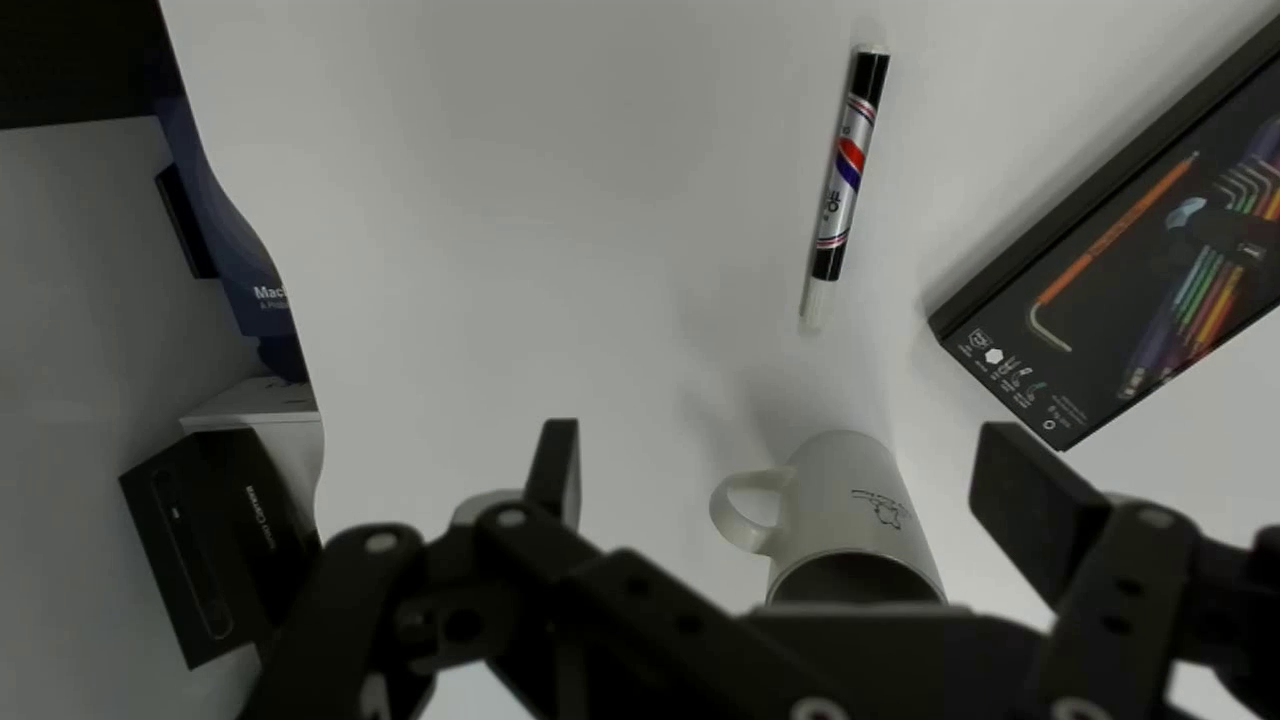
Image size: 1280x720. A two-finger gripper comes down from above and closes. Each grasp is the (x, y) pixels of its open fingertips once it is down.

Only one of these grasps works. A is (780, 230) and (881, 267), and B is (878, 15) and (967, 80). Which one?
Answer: A

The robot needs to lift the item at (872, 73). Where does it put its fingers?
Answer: [[806, 191], [876, 201]]

